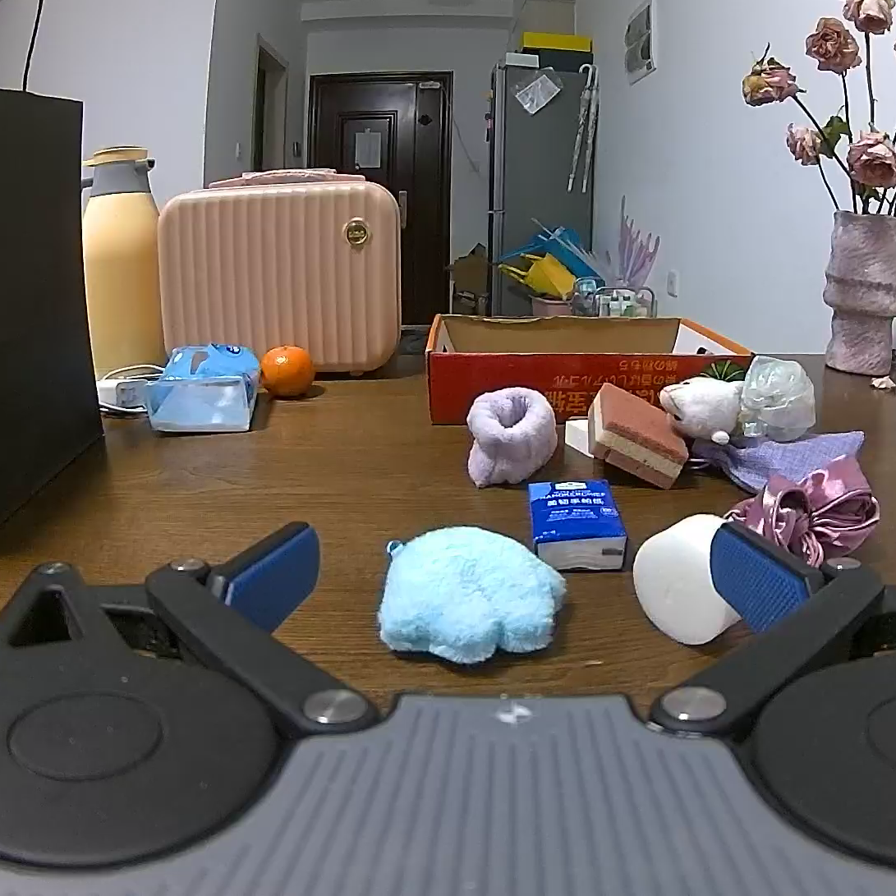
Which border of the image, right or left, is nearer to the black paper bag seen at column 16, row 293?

left

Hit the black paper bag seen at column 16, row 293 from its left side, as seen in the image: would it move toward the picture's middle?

yes

